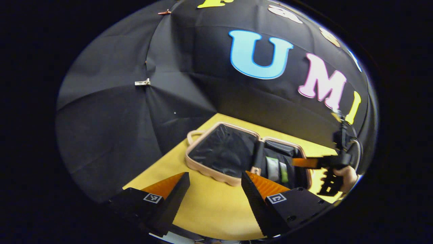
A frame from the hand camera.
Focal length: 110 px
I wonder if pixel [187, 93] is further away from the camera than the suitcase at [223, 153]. Yes.
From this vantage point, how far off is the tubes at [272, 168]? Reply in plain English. From the viewpoint of this photo, the tubes at [272, 168] is 35.1 cm away.
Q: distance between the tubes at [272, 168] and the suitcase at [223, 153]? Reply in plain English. The 3D distance between the tubes at [272, 168] and the suitcase at [223, 153] comes to 21.1 cm.
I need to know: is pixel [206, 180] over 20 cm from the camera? Yes.
